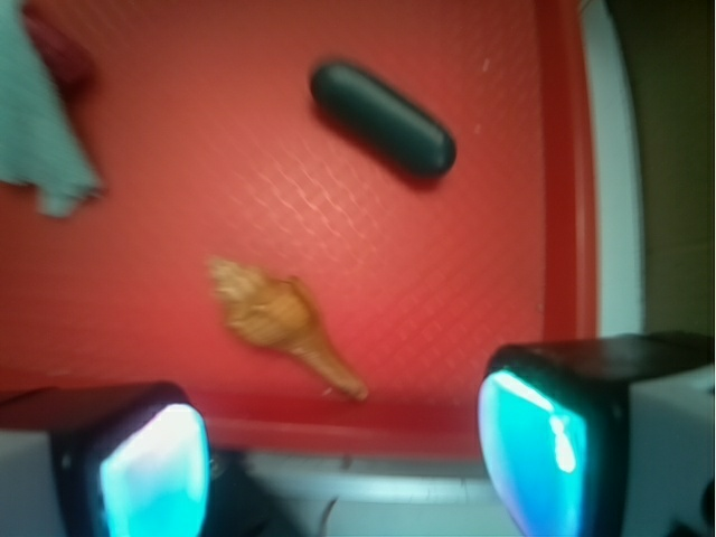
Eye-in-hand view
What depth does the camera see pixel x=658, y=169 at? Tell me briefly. Along the camera's viewing axis, pixel x=658, y=169 is 17.3 centimetres out.
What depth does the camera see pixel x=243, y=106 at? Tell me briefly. Along the camera's viewing axis, pixel x=243, y=106 is 17.1 centimetres out.
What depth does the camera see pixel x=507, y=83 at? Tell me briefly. Along the camera's viewing axis, pixel x=507, y=83 is 18.1 centimetres out.
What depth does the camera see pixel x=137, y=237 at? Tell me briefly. Along the camera's viewing axis, pixel x=137, y=237 is 16.4 centimetres out.
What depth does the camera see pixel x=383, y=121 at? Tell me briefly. Along the camera's viewing axis, pixel x=383, y=121 is 15.6 centimetres out.
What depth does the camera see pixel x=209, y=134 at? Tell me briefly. Along the camera's viewing axis, pixel x=209, y=134 is 16.9 centimetres out.
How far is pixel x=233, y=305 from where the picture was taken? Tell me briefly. Along the camera's viewing axis, pixel x=233, y=305 is 14.2 centimetres out.
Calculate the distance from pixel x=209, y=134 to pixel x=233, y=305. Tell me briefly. Measured in 3D, the distance from pixel x=209, y=134 to pixel x=233, y=305 is 8.3 centimetres.
